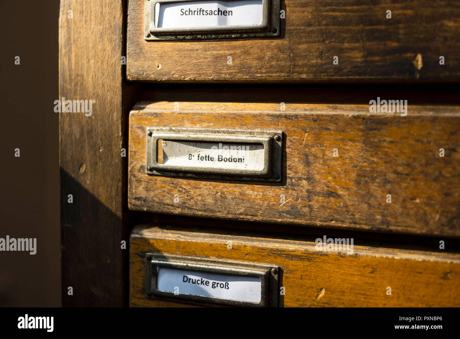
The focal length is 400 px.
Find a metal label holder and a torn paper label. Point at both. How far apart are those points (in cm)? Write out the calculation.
Metal label holder: pixel (217, 137), depth ≈ 22.0 cm
Torn paper label: pixel (214, 155), depth ≈ 22.3 cm
Gap in the image plane ≈ 1.0 cm
Depth gap = 22.3 − 22.0 = 0.3 cm
Distance = √(gap in the image plane² + depth gap²) = √(1.0² + 0.3²) = 1.0 cm
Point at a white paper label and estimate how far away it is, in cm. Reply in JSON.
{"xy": [209, 284], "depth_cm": 23.0}
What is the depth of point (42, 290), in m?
0.316
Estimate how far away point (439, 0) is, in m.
0.196
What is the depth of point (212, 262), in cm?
23.0
